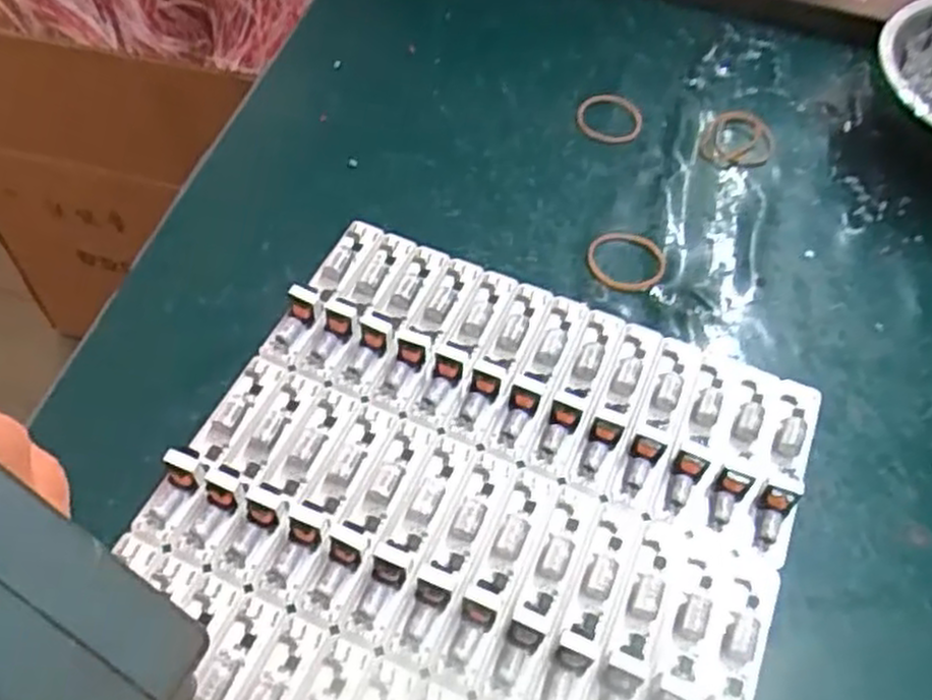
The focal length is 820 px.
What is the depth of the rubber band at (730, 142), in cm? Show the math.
Endpoints: (698, 141), (773, 141)
True size ≈ 3.5 cm
Size in the image = 773 - 698 = 75 px
Depth = focal length · true size / size in the image = 820 · 3.5 / 75 = 38.3 cm
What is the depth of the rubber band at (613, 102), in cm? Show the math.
Endpoints: (575, 119), (643, 119)
True size ≈ 3.2 cm
Size in the image = 643 - 575 = 68 px
Depth = focal length · true size / size in the image = 820 · 3.2 / 68 = 38.6 cm
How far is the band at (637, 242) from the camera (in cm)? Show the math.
Endpoints: (585, 261), (666, 261)
True size ≈ 3.3 cm
Size in the image = 666 - 585 = 81 px
Depth = focal length · true size / size in the image = 820 · 3.3 / 81 = 33.4 cm
